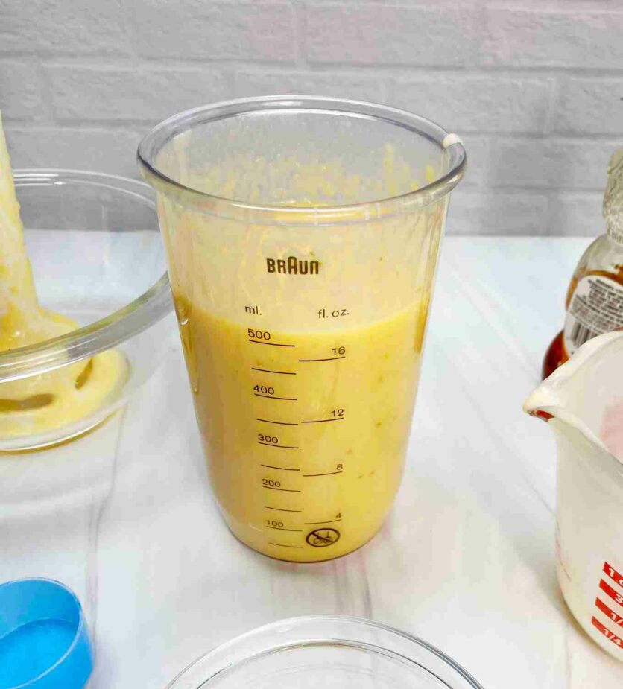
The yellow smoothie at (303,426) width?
7.7 cm wide.
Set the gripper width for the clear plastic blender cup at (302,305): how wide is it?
Somewhere near 8.4 cm.
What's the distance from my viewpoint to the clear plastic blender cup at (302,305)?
About 31.5 cm.
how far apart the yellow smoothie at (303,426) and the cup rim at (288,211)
Close to 7.7 cm.
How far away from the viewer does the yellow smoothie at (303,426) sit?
I'd say 33.5 cm.
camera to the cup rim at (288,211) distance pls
It's about 29.4 cm away.
